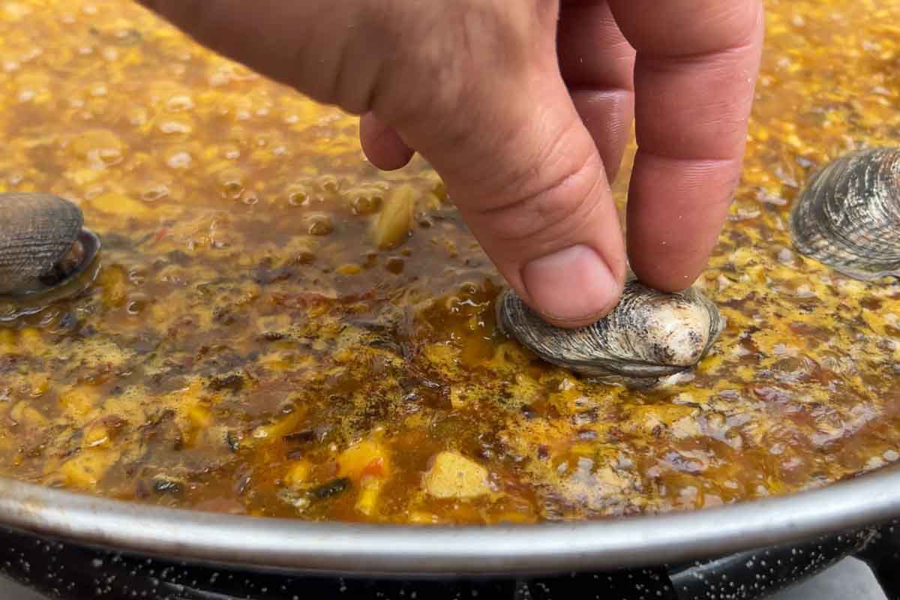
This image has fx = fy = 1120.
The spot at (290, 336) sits 8.6 inches from the camera.
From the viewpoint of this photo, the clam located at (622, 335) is 8.1 inches away.
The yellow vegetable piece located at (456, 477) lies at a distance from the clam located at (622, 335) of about 1.6 inches.
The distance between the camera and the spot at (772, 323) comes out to 8.6 inches.
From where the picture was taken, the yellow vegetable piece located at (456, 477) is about 7.6 inches away.
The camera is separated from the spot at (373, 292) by 8.9 inches.
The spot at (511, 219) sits 7.3 inches from the camera.
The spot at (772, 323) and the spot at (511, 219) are 2.6 inches apart.
